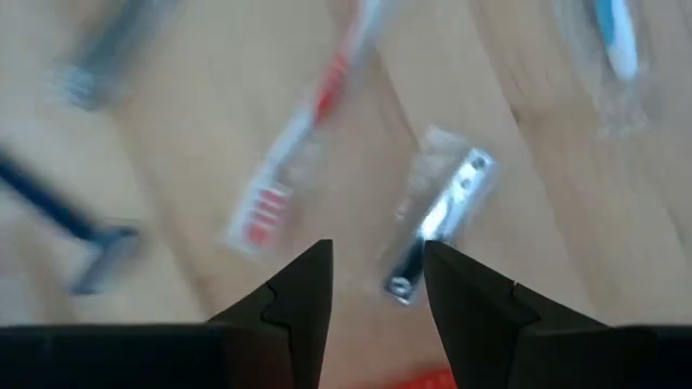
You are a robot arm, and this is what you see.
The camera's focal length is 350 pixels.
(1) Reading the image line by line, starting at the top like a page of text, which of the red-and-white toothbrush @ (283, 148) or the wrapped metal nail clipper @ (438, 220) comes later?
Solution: The wrapped metal nail clipper.
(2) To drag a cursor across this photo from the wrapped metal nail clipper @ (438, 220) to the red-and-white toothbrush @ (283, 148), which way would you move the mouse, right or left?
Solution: Left.
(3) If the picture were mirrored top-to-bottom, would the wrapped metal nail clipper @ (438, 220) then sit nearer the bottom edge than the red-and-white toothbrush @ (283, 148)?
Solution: No.
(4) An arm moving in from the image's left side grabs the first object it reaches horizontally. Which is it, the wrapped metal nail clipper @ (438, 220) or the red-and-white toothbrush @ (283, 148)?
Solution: The red-and-white toothbrush.
